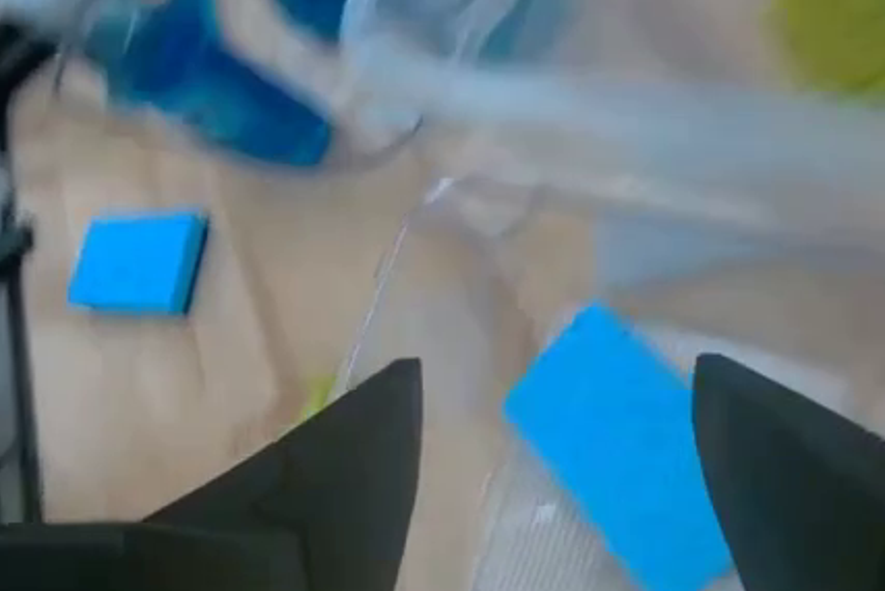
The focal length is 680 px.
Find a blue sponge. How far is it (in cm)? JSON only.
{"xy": [600, 399], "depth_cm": 26.1}
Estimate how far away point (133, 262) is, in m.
0.427
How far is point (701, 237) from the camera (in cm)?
28.4
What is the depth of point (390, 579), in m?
0.085
